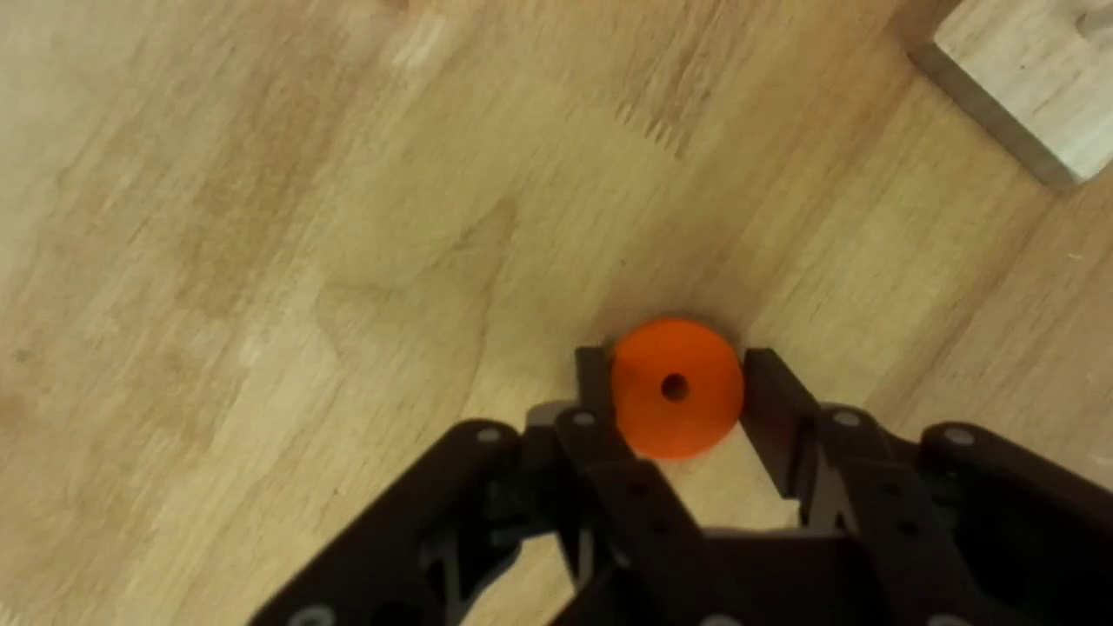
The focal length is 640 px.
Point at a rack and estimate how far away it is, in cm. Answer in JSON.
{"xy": [1026, 69], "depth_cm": 15.6}
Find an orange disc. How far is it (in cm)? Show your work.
Position in the image: (675, 431)
Opposite edges: (670, 316), (685, 459)
Span in the image = √((685 - 670)² + (459 - 316)²) = 144 px
Real span ≈ 3.6 cm
Depth = focal length × real span / span in the image = 640 × 3.6 / 144 = 16.0 cm
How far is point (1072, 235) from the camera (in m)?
0.17
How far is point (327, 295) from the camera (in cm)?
18.1
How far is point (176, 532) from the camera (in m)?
0.19
